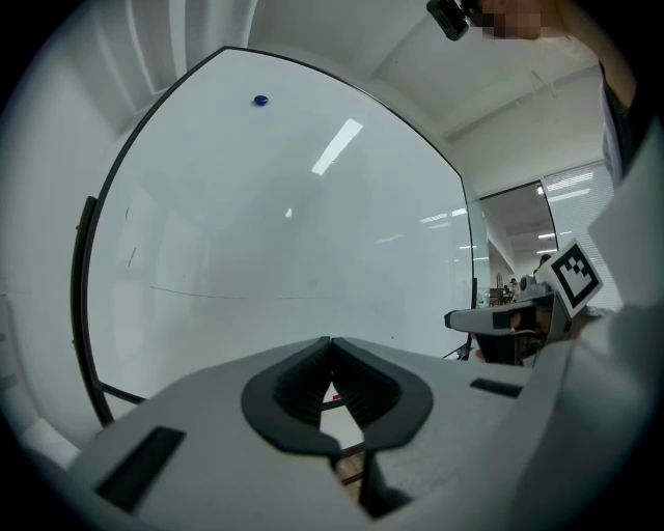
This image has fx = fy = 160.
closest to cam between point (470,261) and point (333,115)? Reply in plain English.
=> Point (333,115).
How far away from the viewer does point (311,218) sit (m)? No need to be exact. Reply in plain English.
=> Estimated at 0.26 metres.
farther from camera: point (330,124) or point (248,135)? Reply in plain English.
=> That would be point (330,124).
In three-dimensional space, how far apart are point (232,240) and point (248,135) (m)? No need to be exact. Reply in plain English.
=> Somewhere around 0.20 metres.
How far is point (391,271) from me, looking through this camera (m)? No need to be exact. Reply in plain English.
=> Somewhere near 0.34 metres.
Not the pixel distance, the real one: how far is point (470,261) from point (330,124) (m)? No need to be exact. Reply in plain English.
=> roughly 0.77 metres
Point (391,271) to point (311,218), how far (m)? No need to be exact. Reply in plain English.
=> About 0.21 metres, straight-line.
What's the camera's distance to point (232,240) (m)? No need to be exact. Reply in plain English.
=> It's 0.21 metres away.
